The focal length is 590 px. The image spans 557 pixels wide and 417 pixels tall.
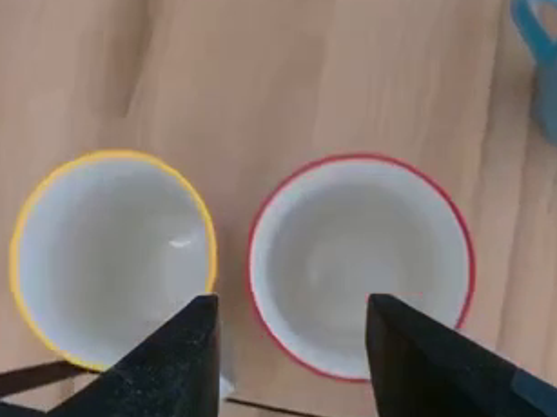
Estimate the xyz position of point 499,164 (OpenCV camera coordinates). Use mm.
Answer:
(135, -27, 370)

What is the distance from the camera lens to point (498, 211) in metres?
0.366

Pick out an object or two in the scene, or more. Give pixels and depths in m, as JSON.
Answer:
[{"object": "red-rimmed white mug", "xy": [358, 265], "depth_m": 0.328}, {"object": "yellow-rimmed white mug", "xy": [113, 256], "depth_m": 0.298}]

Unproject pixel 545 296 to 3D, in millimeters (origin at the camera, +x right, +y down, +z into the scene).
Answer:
(157, 52, 357)

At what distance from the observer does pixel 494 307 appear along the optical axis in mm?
358

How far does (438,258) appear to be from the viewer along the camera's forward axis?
0.226 metres

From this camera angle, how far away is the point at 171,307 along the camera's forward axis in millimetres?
328

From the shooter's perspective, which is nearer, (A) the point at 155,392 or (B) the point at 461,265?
(A) the point at 155,392

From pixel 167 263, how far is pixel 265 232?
0.123 metres

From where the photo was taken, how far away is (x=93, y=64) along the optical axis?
39.7 cm

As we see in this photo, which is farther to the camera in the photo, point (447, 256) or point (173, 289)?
point (173, 289)

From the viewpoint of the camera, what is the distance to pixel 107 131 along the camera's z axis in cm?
38.9

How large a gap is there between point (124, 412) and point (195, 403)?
1.5cm

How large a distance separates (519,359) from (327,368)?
18.6cm

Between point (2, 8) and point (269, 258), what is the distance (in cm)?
30.7

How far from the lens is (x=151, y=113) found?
13.69 inches

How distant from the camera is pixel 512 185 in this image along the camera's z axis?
1.205 ft

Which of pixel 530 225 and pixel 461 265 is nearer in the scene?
pixel 461 265
